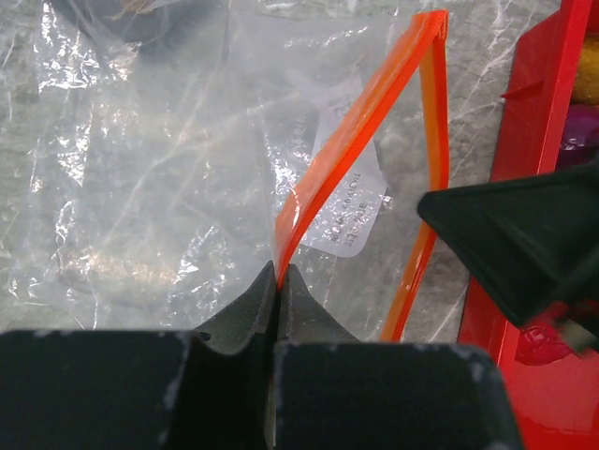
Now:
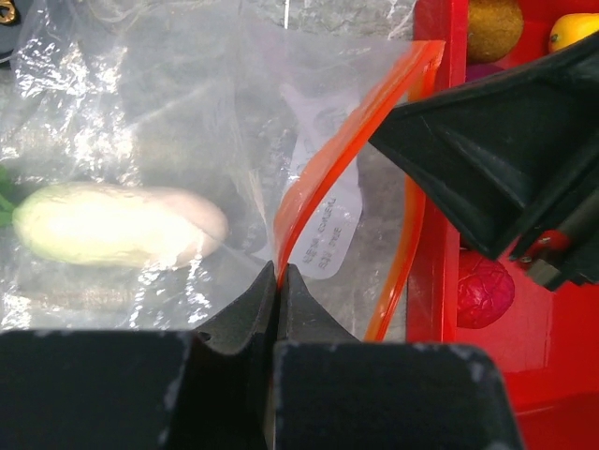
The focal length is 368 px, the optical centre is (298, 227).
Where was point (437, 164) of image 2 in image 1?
moved
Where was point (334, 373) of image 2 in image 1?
on the gripper
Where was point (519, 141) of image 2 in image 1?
moved
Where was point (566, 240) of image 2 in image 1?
moved
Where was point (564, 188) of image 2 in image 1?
moved
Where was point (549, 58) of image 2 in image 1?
moved
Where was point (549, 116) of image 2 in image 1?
moved
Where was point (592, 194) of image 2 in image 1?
moved
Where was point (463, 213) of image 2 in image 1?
moved
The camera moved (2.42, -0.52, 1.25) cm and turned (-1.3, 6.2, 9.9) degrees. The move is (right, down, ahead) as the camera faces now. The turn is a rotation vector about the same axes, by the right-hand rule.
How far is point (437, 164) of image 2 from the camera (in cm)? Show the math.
Match in image 1: it moved, so can't triangulate
Depth by eye: about 14.5 cm
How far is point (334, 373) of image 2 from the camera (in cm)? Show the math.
Match in image 1: it moves with the camera, so can't triangulate
Depth by eye: about 3.1 cm
